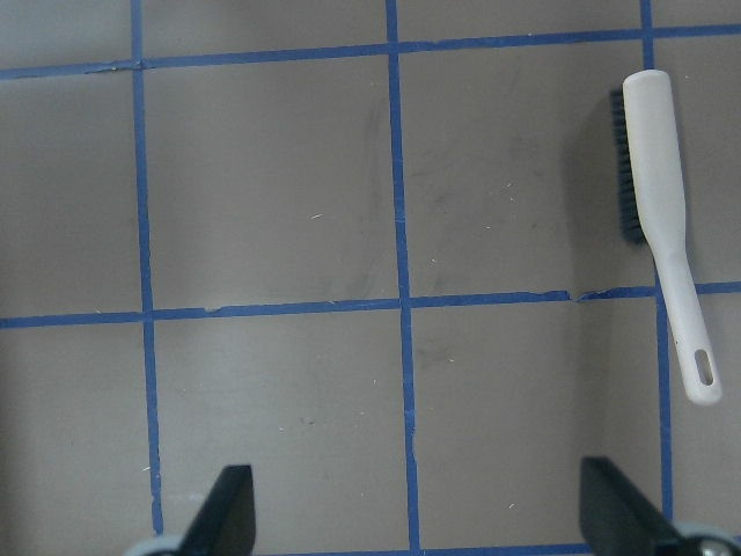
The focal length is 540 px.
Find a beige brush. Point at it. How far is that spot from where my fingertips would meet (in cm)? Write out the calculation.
Where the fingertips would meet: pixel (412, 473), depth ≈ 16.0 cm
Beige brush: pixel (667, 220), depth ≈ 44.7 cm
Forward = object depth − fingertip depth = 44.7 − 16.0 = 28.7 cm
Right of the fingertips ≈ 23.4 cm
Down from the fingertips ≈ -10.7 cm
Total distance = √(forward² + right² + down²) = √(28.7² + 23.4² + (-10.7)²) = 38.5 cm
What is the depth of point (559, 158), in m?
0.494
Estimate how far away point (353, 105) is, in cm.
49.8
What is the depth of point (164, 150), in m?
0.503
